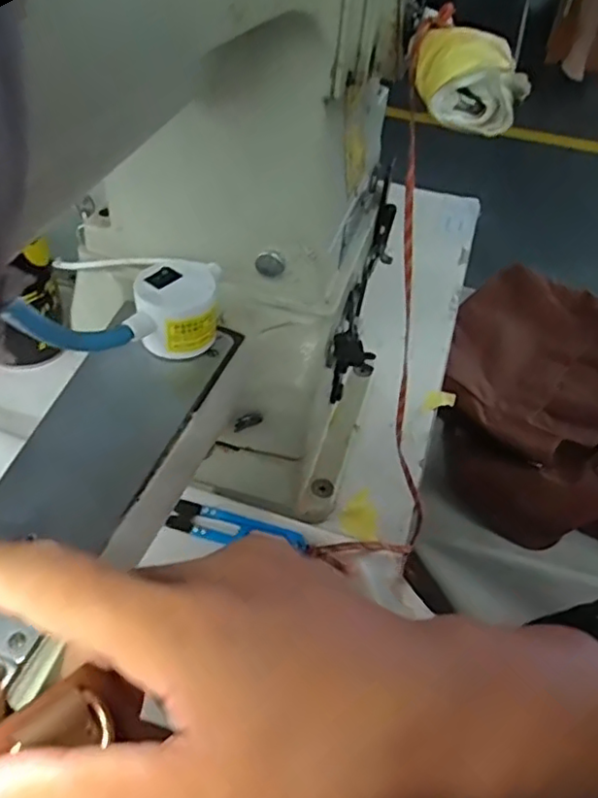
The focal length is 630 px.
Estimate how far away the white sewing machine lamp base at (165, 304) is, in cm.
29.5
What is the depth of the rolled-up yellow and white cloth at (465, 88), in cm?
24.7
